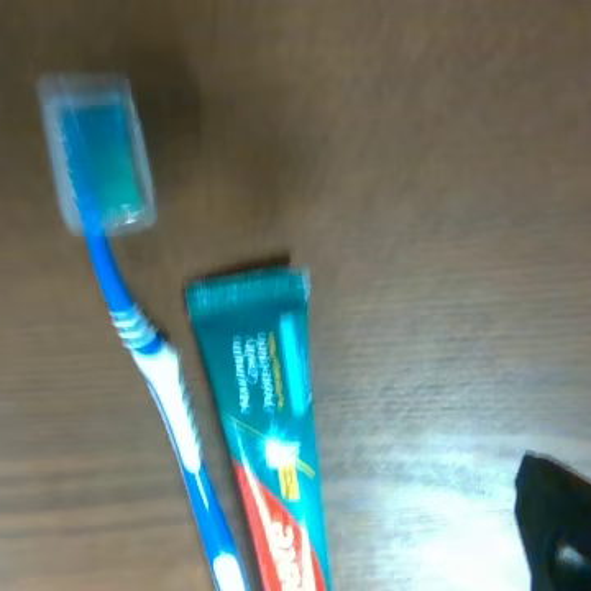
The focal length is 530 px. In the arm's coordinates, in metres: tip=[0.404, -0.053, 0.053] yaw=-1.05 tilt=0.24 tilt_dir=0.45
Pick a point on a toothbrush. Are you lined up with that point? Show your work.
Toothbrush: pixel (155, 353)
Spot straight below the gripper: (228, 389)
Error right in the image ~ -0.021 m
Error up in the image ~ 0.007 m
Image right, in the arm's axes = (cos(yaw), sin(yaw)) = (cos(-1.05), sin(-1.05)) = (0.498, -0.867)
Image up, in the arm's axes = (-sin(yaw), cos(yaw)) = (0.867, 0.498)
Move = error right * image right + error up * image up = -0.021 * (0.498, -0.867) + 0.007 * (0.867, 0.498) = (-0.004, 0.022) m
Goal = tip + move = (0.404, -0.053) + (-0.004, 0.022) = (0.400, -0.031) m
Length of the move = sqrt((-0.004)**2 + 0.022**2) = 0.022 m
Lined up (within 0.02 m)? 0.022 >= 0.02, so no
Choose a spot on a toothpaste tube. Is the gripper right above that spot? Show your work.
Toothpaste tube: pixel (248, 306)
Spot straight below the gripper: (228, 389)
Error right in the image ~ 0.005 m
Error up in the image ~ 0.023 m
Image right, in the arm's axes = (cos(yaw), sin(yaw)) = (cos(-1.05), sin(-1.05)) = (0.498, -0.867)
Image up, in the arm's axes = (-sin(yaw), cos(yaw)) = (0.867, 0.498)
Move = error right * image right + error up * image up = 0.005 * (0.498, -0.867) + 0.023 * (0.867, 0.498) = (0.022, 0.007) m
Goal = tip + move = (0.404, -0.053) + (0.022, 0.007) = (0.426, -0.046) m
Length of the move = sqrt(0.022**2 + 0.007**2) = 0.023 m
Lined up (within 0.02 m)? 0.023 >= 0.02, so no
